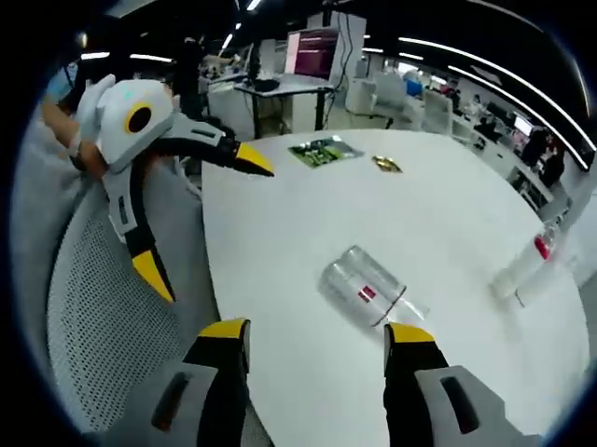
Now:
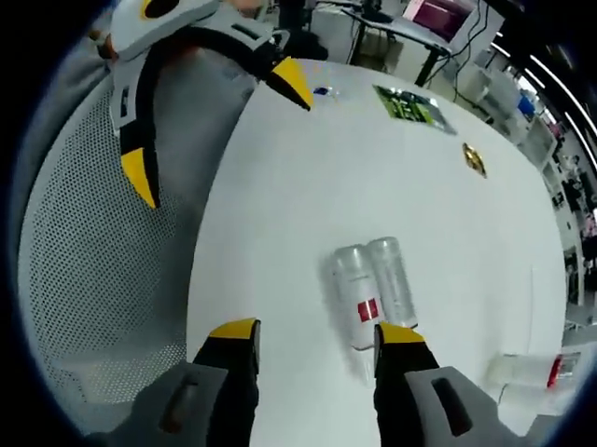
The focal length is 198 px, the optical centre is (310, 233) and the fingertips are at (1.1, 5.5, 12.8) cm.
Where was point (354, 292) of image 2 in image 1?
[351, 289]
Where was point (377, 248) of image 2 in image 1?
[349, 256]
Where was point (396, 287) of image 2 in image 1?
[376, 272]
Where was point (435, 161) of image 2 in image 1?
[357, 183]
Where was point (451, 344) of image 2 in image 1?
[445, 293]
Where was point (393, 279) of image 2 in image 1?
[371, 269]
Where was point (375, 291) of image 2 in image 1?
[363, 281]
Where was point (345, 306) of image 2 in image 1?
[350, 300]
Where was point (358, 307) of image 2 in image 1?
[359, 296]
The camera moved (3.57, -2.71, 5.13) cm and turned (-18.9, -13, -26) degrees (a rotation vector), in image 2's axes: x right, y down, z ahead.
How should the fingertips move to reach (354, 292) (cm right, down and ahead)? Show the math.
Match in image 1: (351, 289)
Lens distortion: small
Without the rotation = (351, 289) rotated by (18.9, 13, 26) degrees = (381, 248)
Parallax in y = 248 - 292 = -44 px
Pixels from centre = 248 - 233 = 15 px
Depth = (focal length * move down - pixels from centre * move ahead) / parallax = (198 * (-2.71) - 15 * 5.13) / (-44) = (-536.58 - 76.95) / (-44) = -613.53 / (-44) = 13.9 cm
Right of the camera: about 3.3 cm
Down from the camera: about 4.4 cm
Offset = (right, down, depth) - fingertips = (3.3, 4.4, 13.9) - (1.1, 5.5, 12.8) = (2.2, -1.1, 1.1) cm
Is that point where the fingertips would close? maybe
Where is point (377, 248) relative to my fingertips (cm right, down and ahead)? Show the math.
Match in image 1: (349, 256)
Lens distortion: small
Without the rotation = (349, 256) rotated by (18.9, 13, 26) degrees = (397, 218)
Parallax in y = 218 - 248 = -30 px
Pixels from centre = 218 - 233 = -15 px
Depth = (focal length * move down - pixels from centre * move ahead) / parallax = (198 * (-2.71) - (-15) * 5.13) / (-30) = (-536.58 - (-76.95)) / (-30) = -459.63 / (-30) = 15.3 cm
Right of the camera: about 5.4 cm
Down from the camera: about 1.2 cm
Offset = (right, down, depth) - fingertips = (5.4, 1.2, 15.3) - (1.1, 5.5, 12.8) = (4.3, -4.3, 2.5) cm
Is that point where the fingertips would close? no
